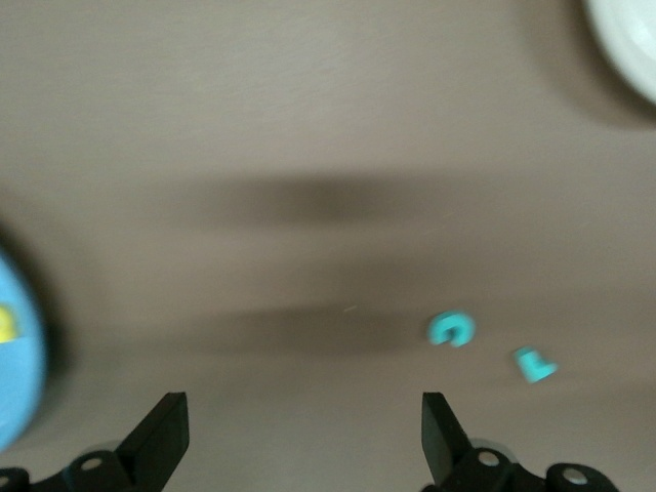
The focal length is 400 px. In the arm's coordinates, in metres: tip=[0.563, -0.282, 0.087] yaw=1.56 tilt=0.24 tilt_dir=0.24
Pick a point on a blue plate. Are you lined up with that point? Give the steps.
Blue plate: at (24, 368)
Going straight down, the gripper lands at: (305, 300)
Gap right in the image ≈ -0.171 m
Gap up in the image ≈ -0.028 m
Image right, in the arm's axes = (cos(yaw), sin(yaw)) = (cos(1.56), sin(1.56)) = (0.011, 1.000)
Image up, in the arm's axes = (-sin(yaw), cos(yaw)) = (-1.000, 0.011)
Move = gap right × image right + gap up × image up = -0.171 × (0.011, 1.000) + (-0.028) × (-1.000, 0.011) = (0.026, -0.171) m
New position = tip + move = (0.563, -0.282) + (0.026, -0.171) = (0.589, -0.453) m
Length of the move = √(0.026² + (-0.171)²) = 0.173 m
Lined up (within 0.02 m)? 0.173 ≥ 0.02, so no
